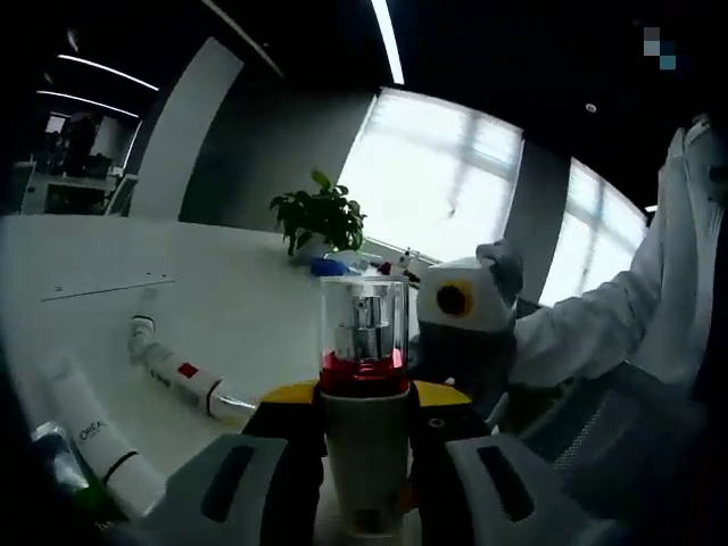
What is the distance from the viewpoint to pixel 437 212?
2.293 metres

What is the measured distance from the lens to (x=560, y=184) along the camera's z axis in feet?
6.241

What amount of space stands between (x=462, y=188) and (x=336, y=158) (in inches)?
54.66

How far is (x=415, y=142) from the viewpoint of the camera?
7.498 ft

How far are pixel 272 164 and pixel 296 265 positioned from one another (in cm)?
237.7

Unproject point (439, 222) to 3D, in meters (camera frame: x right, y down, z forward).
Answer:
(0.715, -0.500, 2.295)

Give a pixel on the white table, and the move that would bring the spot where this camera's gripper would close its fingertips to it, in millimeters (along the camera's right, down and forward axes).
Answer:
[228, 307], offset (-227, 8, 219)

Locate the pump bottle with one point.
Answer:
(364, 387)

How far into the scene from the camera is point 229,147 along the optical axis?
2.709m

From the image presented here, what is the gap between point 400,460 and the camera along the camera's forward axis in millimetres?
84

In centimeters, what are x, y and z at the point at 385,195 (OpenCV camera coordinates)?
(17.4, -79.9, 239.3)

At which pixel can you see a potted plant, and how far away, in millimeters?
(321, 216), 840 millimeters

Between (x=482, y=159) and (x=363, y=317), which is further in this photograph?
(x=482, y=159)

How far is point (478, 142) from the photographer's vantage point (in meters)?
2.132

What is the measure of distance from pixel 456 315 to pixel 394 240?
2278mm

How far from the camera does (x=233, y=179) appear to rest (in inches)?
106.35

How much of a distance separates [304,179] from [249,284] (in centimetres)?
234.7

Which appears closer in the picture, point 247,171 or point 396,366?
point 396,366

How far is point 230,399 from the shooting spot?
0.149 m

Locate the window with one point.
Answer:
(444, 171)

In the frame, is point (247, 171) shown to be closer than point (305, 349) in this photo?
No
